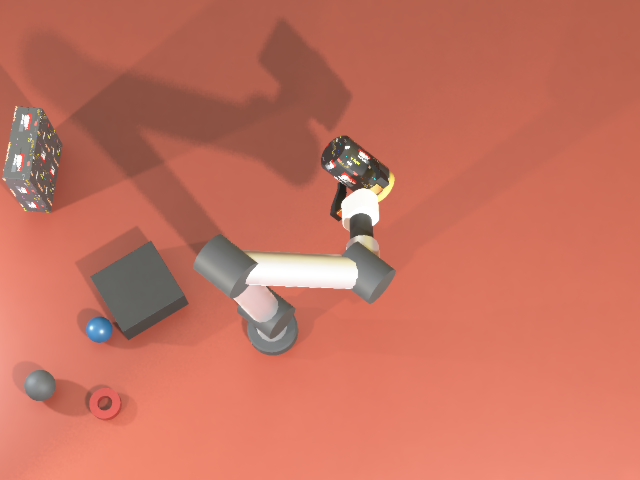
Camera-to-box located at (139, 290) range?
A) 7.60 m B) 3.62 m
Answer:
B
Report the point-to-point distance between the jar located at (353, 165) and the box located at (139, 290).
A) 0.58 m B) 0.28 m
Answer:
A
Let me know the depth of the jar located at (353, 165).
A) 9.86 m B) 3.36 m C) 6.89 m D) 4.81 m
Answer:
B
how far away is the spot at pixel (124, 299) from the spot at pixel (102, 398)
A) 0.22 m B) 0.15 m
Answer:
A
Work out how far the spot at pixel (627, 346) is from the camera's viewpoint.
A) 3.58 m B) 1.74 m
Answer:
A
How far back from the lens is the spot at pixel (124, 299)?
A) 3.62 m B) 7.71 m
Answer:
A
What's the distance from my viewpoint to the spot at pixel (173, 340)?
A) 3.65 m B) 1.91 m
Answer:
A
